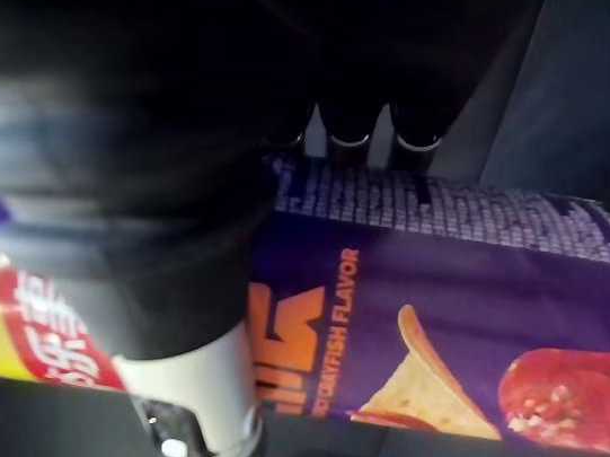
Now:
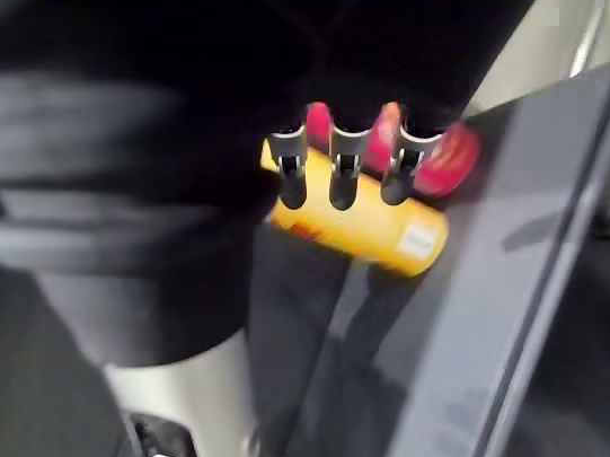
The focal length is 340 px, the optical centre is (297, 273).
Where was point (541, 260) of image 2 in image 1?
out of view
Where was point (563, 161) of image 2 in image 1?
out of view
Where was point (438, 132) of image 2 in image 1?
on the gripper
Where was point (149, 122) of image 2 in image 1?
on the gripper
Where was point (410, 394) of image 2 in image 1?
out of view
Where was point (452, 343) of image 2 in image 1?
out of view
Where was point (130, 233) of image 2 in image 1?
on the gripper
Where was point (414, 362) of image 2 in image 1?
out of view
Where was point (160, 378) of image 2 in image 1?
on the gripper
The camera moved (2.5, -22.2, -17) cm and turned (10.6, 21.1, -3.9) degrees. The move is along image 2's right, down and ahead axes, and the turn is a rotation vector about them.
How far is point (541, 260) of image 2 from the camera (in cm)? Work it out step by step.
In image 1: out of view, so can't triangulate
Depth ≈ 22.5 cm
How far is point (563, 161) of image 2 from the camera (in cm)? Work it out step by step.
In image 1: out of view, so can't triangulate
Depth ≈ 23.5 cm
